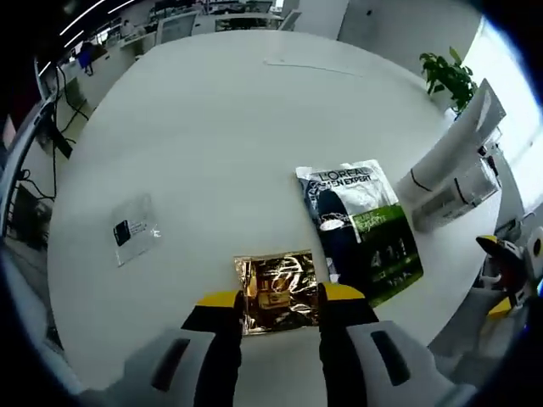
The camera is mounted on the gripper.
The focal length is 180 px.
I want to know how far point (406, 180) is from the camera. 180 mm.
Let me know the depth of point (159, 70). 298 mm.
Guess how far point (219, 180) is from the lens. 173 mm.
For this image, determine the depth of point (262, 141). 202 mm.
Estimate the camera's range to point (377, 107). 294 mm.
